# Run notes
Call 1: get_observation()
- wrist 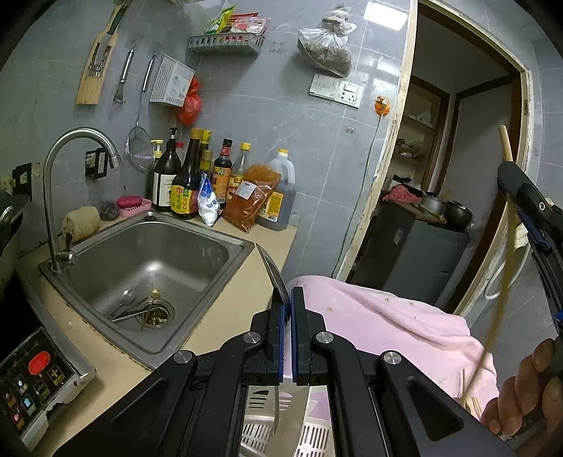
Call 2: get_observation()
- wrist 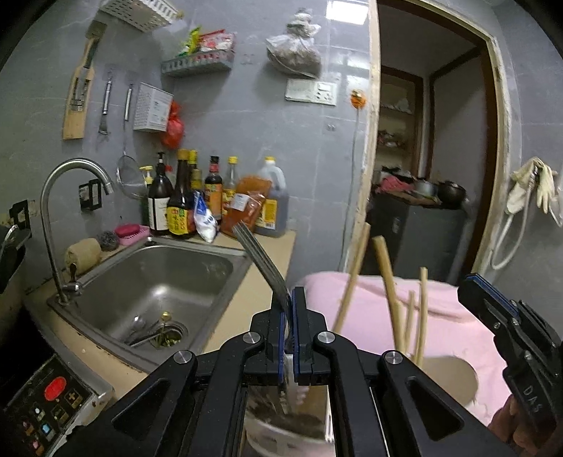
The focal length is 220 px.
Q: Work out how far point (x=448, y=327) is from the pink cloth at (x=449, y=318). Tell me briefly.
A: Somewhere around 2.8cm.
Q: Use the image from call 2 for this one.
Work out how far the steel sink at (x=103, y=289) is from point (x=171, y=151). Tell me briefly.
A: Roughly 56.4cm in a straight line.
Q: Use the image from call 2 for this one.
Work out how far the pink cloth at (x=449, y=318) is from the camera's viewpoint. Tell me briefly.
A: Around 32.5cm.
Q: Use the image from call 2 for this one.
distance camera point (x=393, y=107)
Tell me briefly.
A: Somewhere near 166.0cm.
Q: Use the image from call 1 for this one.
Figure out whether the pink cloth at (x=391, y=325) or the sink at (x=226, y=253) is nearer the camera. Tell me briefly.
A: The pink cloth, by the look of it.
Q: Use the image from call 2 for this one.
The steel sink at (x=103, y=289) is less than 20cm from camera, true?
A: Nope
